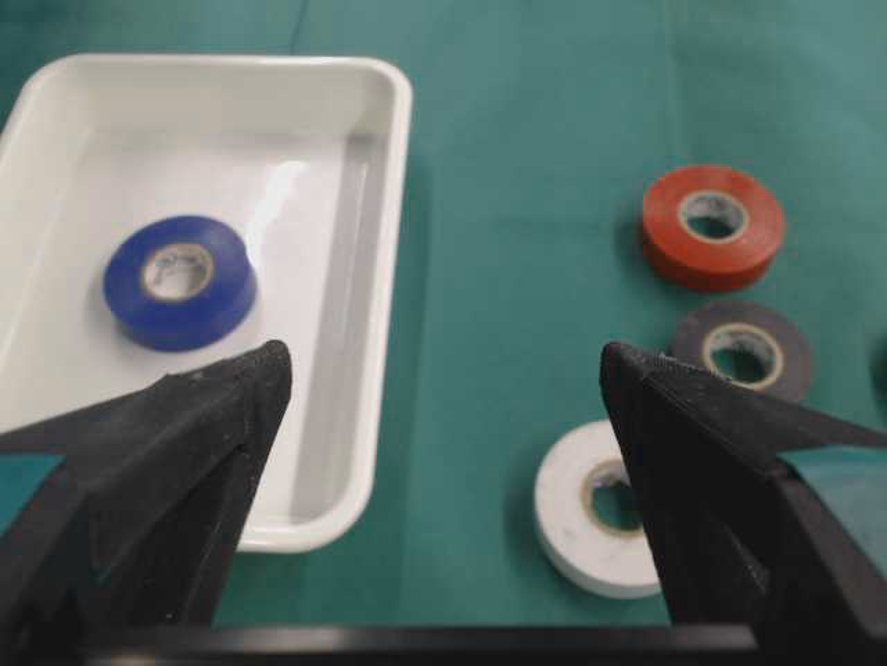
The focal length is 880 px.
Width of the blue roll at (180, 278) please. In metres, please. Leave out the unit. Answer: 0.073
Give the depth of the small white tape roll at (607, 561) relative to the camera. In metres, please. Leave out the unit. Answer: 0.373
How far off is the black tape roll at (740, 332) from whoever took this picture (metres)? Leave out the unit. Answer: 0.435
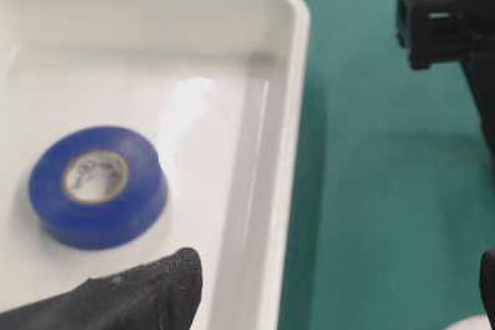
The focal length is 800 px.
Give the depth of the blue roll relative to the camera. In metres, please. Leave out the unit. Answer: 0.465
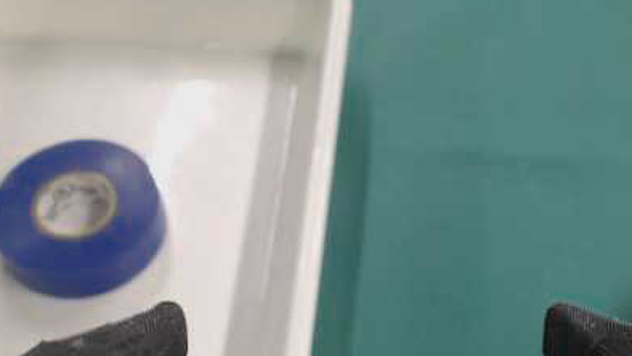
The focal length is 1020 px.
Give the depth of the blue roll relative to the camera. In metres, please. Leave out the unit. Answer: 0.465
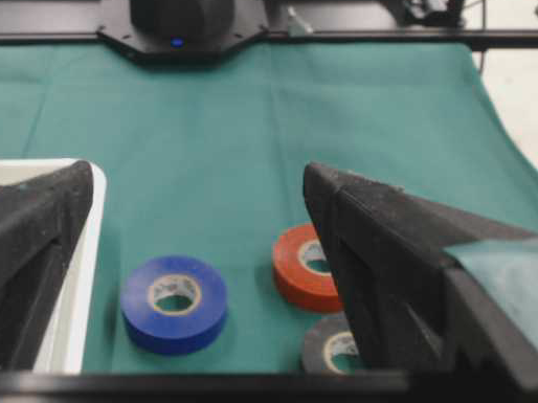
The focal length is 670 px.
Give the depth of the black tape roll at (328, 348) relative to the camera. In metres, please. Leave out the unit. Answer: 0.439
